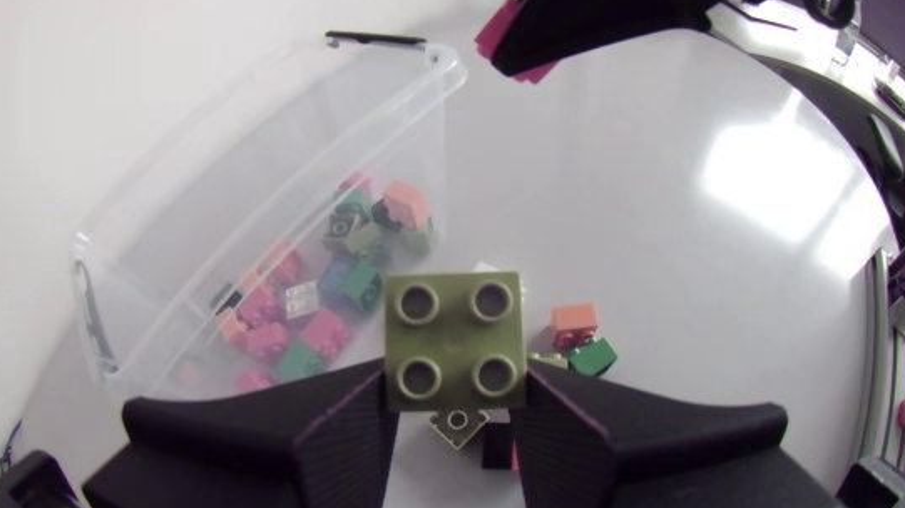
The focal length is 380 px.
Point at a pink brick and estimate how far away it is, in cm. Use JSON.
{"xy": [266, 340], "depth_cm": 20.6}
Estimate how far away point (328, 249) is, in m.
0.216
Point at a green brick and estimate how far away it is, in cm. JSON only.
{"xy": [454, 313], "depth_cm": 7.8}
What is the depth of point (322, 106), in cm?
33.1
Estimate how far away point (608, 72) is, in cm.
50.8
